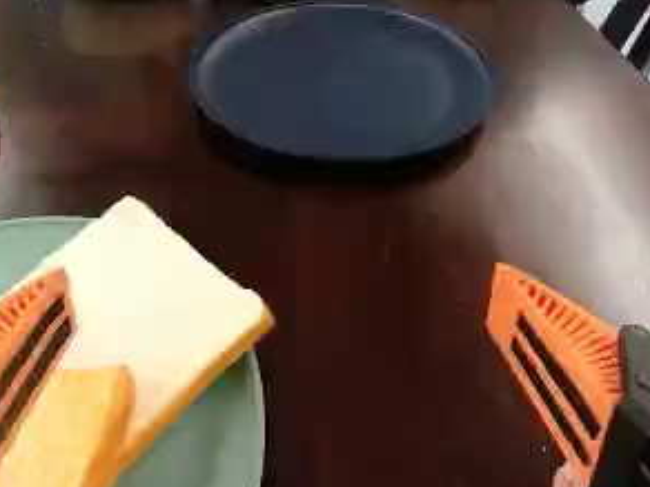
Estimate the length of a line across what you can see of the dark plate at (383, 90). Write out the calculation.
Physical span ≈ 24.1 cm
Endpoints: (190, 83), (492, 95)
Span in the image = √((492 − 190)² + (95 − 83)²) = 302 px
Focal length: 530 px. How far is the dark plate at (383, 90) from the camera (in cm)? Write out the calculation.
Distance = focal length × physical span ÷ span in the image = 530 × 24.1 ÷ 302 = 42.3 cm
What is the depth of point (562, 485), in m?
0.197
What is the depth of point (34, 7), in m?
0.583
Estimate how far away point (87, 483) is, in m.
0.186
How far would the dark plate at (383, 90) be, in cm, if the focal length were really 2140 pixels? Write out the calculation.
Distance = focal length × physical span ÷ span in the image = 2140 × 24.1 ÷ 302 = 170.8 cm
